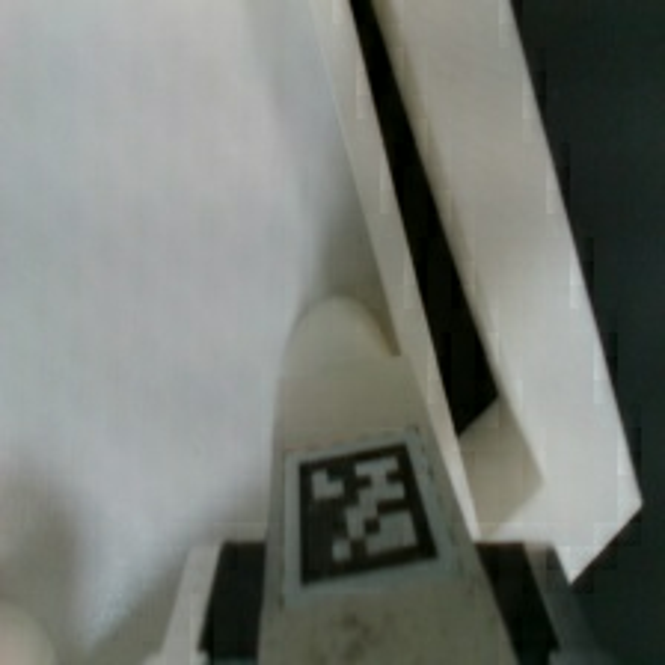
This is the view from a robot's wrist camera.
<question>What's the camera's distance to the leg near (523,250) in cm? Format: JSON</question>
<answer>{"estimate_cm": 10.8}</answer>
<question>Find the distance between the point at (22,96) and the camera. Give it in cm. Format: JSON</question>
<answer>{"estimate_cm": 11.5}</answer>
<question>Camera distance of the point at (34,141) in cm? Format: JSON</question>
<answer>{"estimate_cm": 11.7}</answer>
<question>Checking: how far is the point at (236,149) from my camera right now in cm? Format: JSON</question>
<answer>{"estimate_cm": 12.1}</answer>
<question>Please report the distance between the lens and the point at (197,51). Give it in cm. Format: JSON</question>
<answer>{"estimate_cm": 11.5}</answer>
